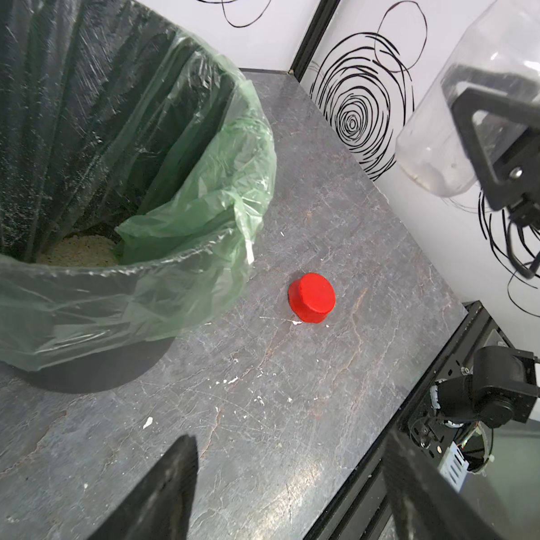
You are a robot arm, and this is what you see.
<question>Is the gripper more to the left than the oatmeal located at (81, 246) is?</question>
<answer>no</answer>
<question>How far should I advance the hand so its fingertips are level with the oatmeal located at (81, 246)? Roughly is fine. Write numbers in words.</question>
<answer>two hundred thirty-seven millimetres</answer>
